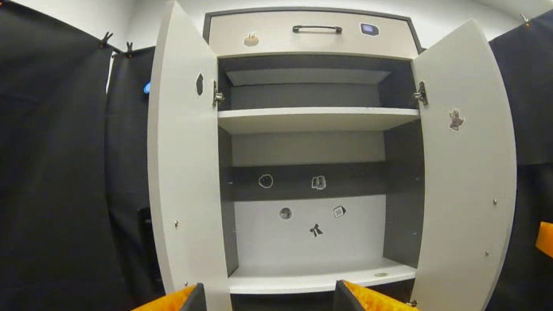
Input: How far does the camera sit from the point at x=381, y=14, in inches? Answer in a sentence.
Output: The point at x=381, y=14 sits about 20.8 inches away.
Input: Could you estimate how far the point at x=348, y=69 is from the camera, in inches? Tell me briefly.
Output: Close to 24.2 inches.
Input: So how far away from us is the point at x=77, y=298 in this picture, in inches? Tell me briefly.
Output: About 22.8 inches.
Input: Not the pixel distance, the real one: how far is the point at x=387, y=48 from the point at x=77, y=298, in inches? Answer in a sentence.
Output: The distance is about 52.5 inches.
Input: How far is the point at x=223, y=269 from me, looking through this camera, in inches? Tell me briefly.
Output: About 18.3 inches from the camera.
